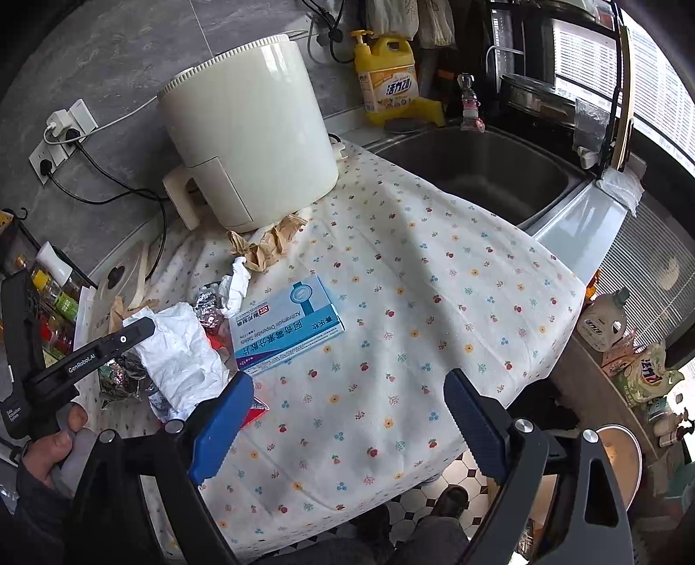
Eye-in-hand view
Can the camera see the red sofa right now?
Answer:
no
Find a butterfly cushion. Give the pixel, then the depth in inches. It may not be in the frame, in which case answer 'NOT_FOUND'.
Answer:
NOT_FOUND
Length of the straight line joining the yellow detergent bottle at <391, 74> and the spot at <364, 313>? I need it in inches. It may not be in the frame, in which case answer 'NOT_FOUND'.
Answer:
21.0
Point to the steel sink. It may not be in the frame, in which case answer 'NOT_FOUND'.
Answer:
<482, 174>
